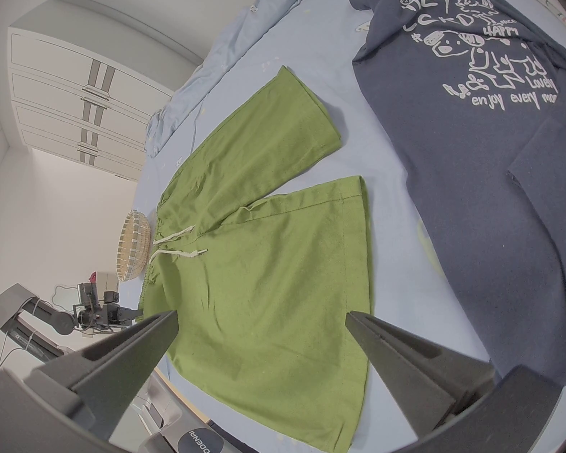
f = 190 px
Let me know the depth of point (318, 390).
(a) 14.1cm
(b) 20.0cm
(a)
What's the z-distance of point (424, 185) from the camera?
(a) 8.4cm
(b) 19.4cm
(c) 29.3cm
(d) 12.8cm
(d)
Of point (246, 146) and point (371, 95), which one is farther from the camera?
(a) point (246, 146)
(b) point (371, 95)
(a)
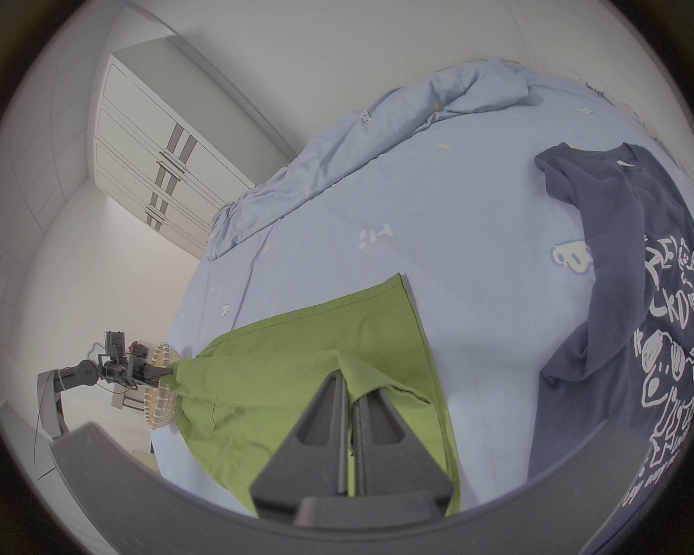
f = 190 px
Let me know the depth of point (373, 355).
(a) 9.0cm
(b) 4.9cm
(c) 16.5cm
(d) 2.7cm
(c)
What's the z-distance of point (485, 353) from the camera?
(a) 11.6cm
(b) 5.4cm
(a)
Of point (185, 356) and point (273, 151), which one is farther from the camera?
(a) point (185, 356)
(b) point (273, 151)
(b)
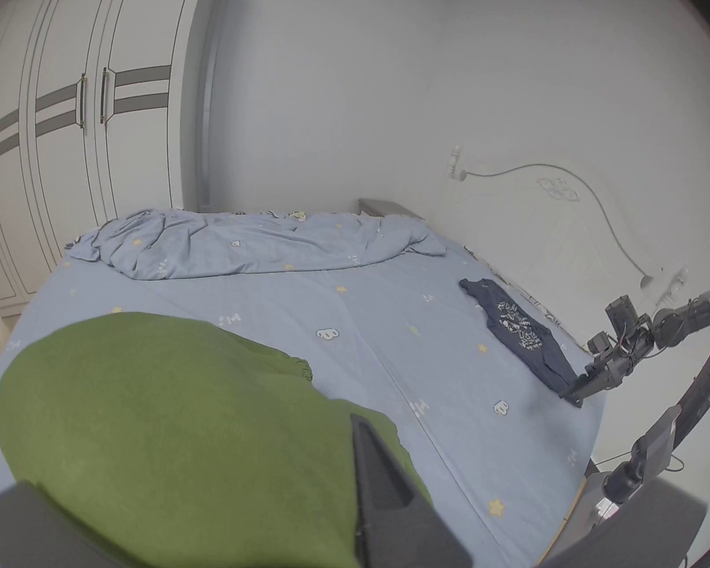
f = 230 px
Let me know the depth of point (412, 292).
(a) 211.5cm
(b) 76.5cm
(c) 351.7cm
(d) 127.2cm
(b)
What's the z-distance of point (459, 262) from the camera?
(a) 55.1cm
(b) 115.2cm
(b)
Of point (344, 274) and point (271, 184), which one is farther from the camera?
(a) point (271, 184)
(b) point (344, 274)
(a)
